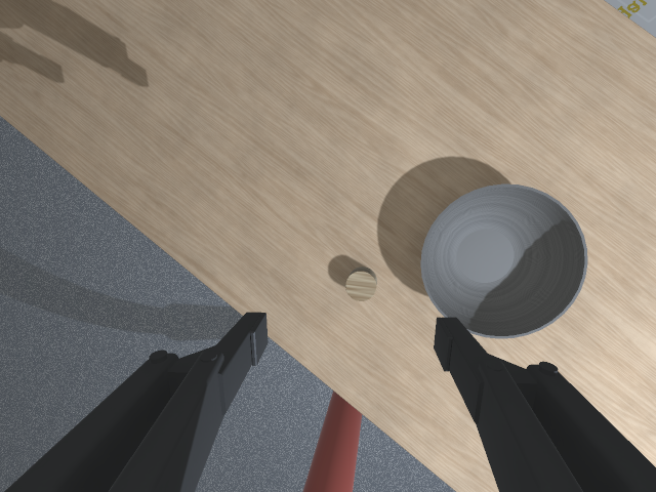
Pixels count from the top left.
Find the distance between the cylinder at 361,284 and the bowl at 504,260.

~18.7 centimeters

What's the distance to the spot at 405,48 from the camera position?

~37.4 centimeters

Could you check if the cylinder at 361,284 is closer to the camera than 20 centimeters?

no

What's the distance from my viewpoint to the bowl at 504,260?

~37.4 centimeters

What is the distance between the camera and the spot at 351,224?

~41.2 centimeters

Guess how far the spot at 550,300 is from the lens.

~33.5 centimeters

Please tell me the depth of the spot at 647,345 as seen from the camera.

~35.4 centimeters

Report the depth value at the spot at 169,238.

~47.0 centimeters

